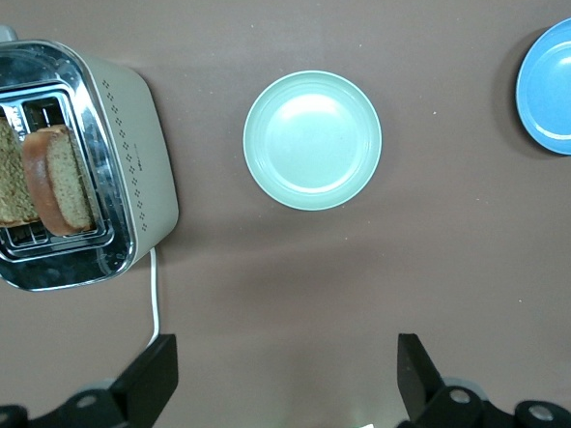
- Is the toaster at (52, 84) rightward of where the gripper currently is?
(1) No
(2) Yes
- (1)
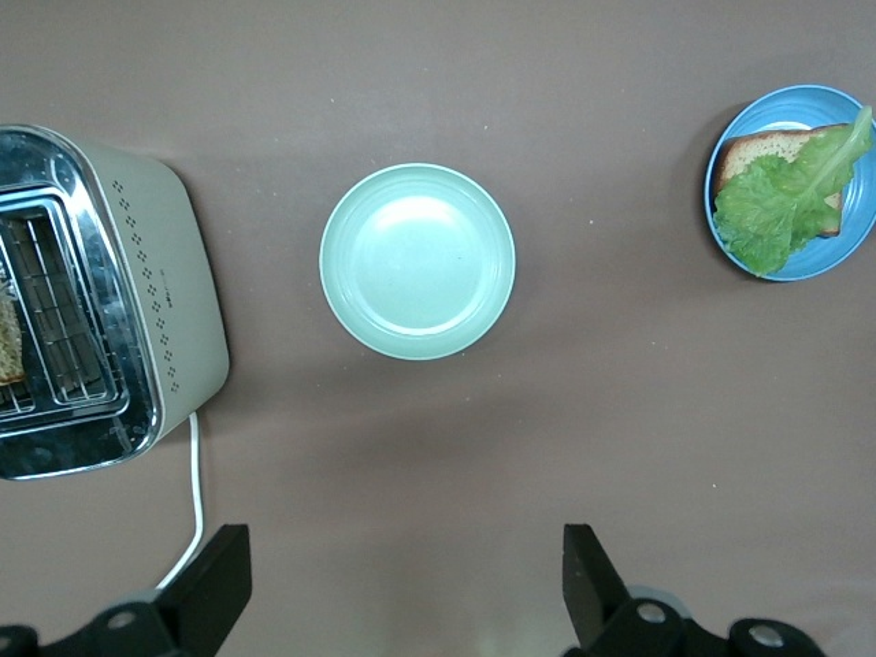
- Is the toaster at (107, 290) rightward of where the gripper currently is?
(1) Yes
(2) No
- (2)
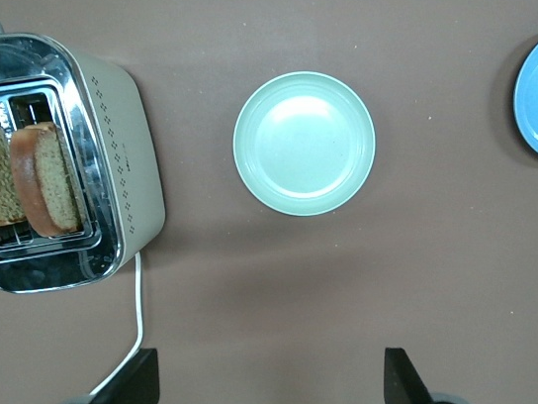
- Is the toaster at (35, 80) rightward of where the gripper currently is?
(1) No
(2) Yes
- (1)
